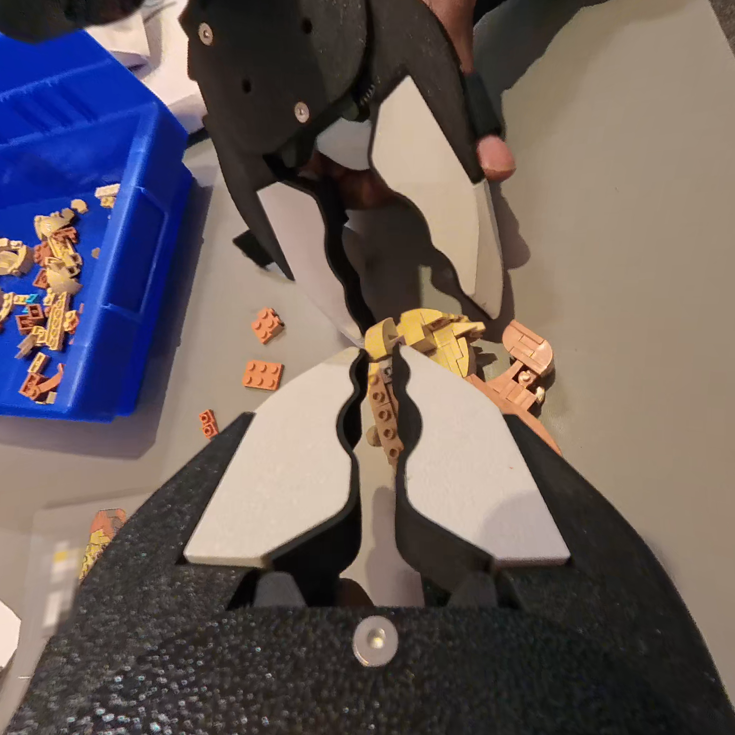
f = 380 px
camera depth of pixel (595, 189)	19.2 centimeters
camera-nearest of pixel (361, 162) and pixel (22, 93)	pixel (361, 162)
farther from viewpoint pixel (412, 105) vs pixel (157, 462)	pixel (157, 462)
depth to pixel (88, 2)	8.3 centimeters
